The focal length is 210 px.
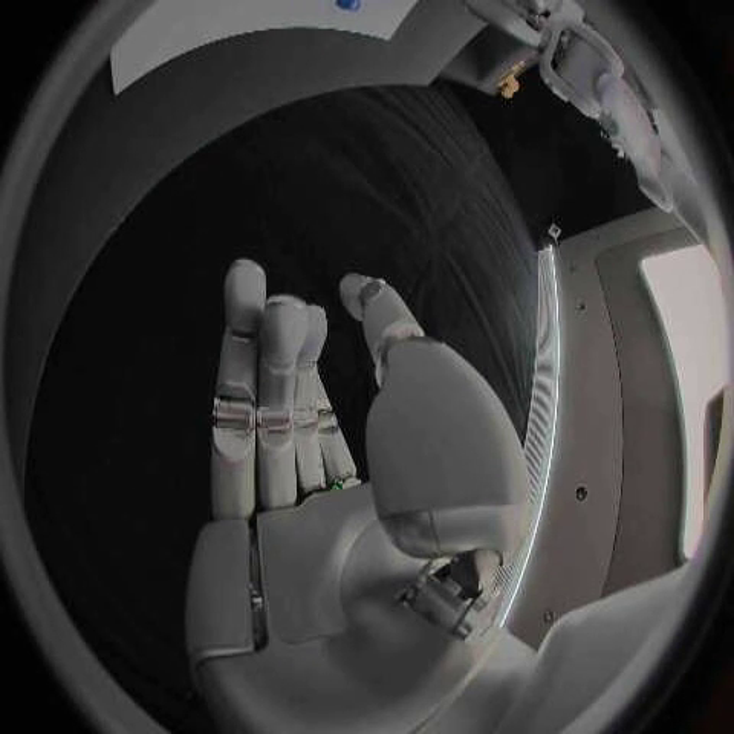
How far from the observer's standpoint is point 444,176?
1070 mm

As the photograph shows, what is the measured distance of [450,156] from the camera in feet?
3.719

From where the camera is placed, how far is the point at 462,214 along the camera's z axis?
1.146 meters

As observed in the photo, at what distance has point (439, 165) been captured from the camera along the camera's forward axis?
3.452 ft
